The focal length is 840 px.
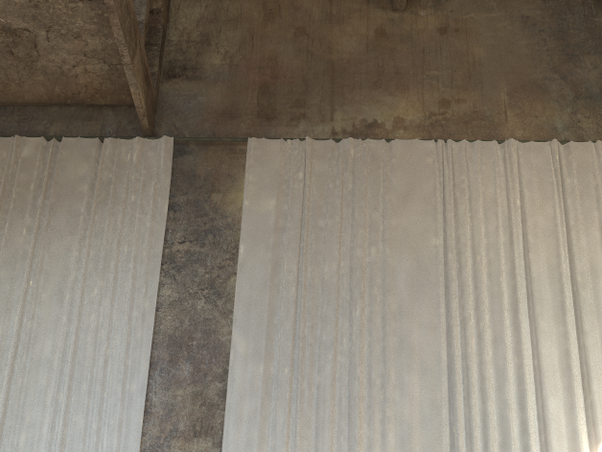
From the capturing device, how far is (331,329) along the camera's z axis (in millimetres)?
9858

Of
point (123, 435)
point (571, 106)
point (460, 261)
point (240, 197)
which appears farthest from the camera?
point (571, 106)

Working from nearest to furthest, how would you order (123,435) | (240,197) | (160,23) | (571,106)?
(123,435) → (240,197) → (571,106) → (160,23)

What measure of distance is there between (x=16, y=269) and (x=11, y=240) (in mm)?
429

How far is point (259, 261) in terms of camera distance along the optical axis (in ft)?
34.4

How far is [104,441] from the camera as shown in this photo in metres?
9.19

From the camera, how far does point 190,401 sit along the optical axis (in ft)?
31.5

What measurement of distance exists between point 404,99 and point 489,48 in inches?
61.3

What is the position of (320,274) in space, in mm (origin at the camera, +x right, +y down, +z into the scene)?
(240, 596, 10378)

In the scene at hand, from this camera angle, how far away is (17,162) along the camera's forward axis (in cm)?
1149

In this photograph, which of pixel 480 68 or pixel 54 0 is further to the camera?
pixel 480 68

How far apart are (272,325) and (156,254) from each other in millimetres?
1768

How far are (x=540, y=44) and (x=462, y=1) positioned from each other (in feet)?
4.43

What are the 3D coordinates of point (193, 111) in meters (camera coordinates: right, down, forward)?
(-1.47, -1.52, 12.10)

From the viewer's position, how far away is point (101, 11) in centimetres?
1088

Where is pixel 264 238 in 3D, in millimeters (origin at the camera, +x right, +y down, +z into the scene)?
(-458, 163, 10669)

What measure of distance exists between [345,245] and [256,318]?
4.89ft

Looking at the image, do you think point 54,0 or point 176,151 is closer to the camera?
point 54,0

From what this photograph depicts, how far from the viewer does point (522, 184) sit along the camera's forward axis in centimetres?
1101

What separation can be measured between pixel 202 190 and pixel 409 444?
4.41 metres

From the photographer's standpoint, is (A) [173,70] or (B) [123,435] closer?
(B) [123,435]

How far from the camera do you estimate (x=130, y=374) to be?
9.67 metres

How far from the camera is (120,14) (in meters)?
10.3
